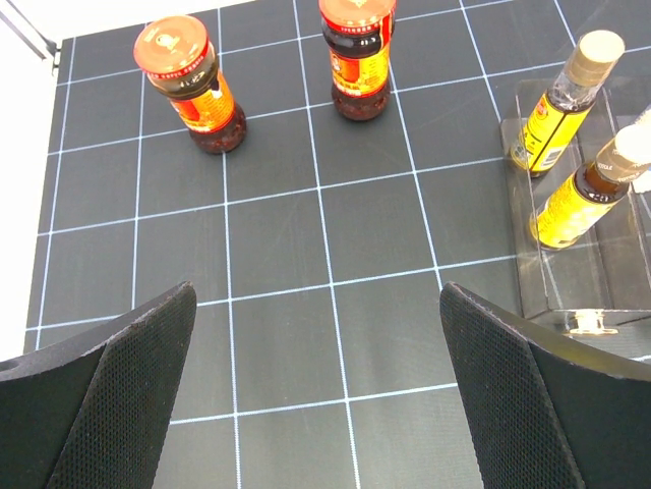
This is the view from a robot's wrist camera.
How far would I have to move to get from pixel (554, 160) to pixel (198, 355) in a straight line?
Options: 0.390 m | 0.949 m | 0.250 m | 0.609 m

0.390 m

Find the depth of pixel (192, 388).
Options: 0.376 m | 1.197 m | 0.671 m

0.376 m

Where along the depth axis is pixel (18, 205), counting from the camera?
Options: 0.849 m | 0.466 m

0.466 m

